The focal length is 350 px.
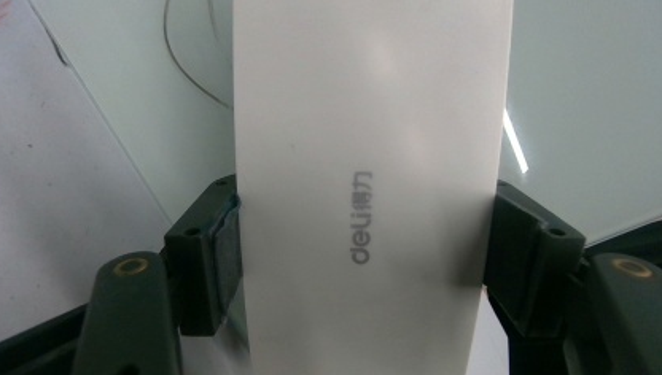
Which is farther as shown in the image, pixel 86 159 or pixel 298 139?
pixel 86 159

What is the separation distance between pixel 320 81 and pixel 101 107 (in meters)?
0.080

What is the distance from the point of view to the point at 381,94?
0.082 meters

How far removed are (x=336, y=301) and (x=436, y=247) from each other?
0.099ft

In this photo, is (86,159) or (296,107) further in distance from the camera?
(86,159)

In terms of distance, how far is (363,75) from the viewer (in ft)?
0.266

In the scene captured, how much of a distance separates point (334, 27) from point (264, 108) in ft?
0.081

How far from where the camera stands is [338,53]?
3.17 inches

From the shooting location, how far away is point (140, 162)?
4.65 inches

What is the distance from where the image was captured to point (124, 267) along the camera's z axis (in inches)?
2.54

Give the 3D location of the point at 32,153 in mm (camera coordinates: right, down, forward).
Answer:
(-82, -9, 94)

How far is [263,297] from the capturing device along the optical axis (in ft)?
0.307

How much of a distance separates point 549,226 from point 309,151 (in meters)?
0.055

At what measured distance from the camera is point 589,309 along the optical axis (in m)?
0.064

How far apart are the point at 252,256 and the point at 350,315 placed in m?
0.031

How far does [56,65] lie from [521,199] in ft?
0.456

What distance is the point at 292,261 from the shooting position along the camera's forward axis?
9.1 cm

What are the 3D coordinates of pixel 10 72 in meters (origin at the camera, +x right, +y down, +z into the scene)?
(-0.090, -0.032, 0.096)

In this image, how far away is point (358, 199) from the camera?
0.086m

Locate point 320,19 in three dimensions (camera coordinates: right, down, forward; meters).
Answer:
(-0.002, -0.039, 0.079)
